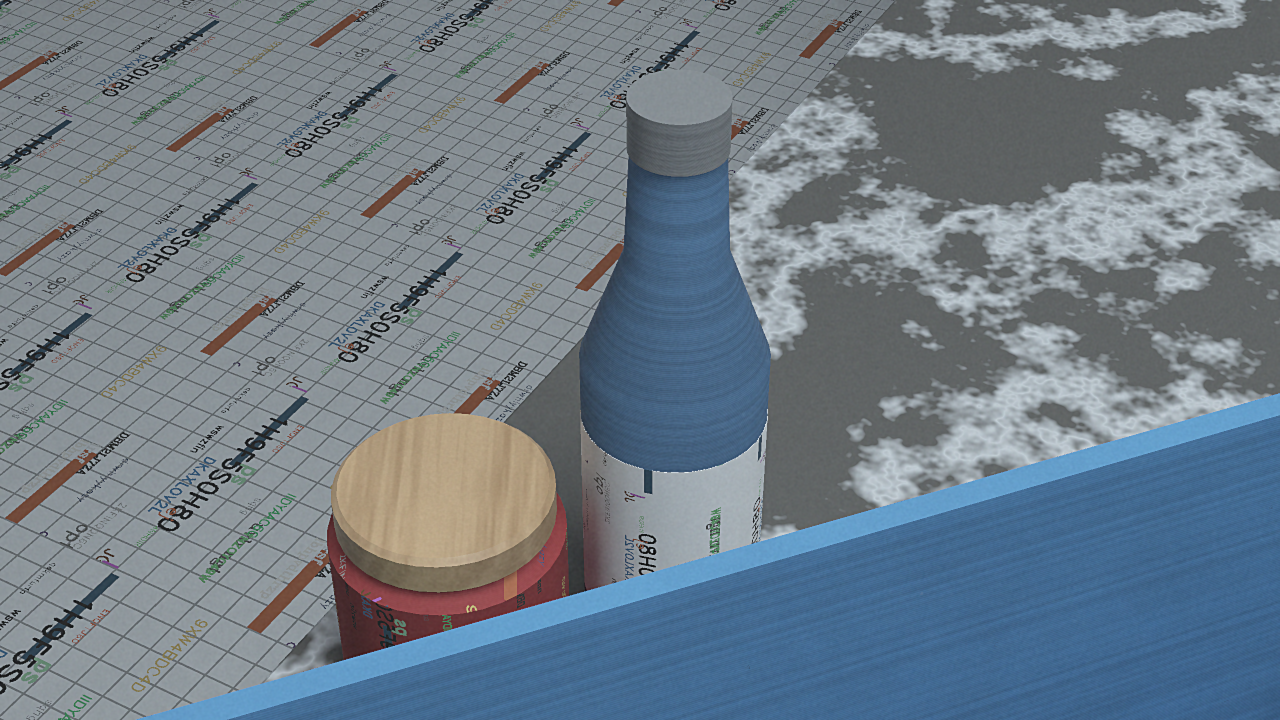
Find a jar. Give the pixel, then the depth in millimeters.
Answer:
(442, 530), 590 millimeters

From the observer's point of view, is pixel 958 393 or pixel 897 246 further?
pixel 897 246

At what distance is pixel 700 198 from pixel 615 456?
0.093 meters

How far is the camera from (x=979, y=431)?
771 millimetres

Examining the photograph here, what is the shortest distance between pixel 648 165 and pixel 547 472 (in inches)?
4.93

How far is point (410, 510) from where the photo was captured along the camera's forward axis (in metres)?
0.597

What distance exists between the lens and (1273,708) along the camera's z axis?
1.717 ft

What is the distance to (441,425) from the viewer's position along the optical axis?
62.9cm

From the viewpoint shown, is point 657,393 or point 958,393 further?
point 958,393

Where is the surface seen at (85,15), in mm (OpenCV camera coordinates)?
(-800, -497, 2722)

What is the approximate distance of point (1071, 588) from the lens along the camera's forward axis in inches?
17.80

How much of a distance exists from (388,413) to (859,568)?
1655 millimetres

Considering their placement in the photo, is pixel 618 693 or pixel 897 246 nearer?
pixel 618 693

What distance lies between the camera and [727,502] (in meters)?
0.596

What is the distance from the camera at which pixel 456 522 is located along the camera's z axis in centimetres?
59.3

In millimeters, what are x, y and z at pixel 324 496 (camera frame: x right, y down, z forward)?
(-324, 140, 1939)

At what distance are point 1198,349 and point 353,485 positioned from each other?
0.394 metres

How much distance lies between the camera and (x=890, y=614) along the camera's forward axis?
43.1 centimetres
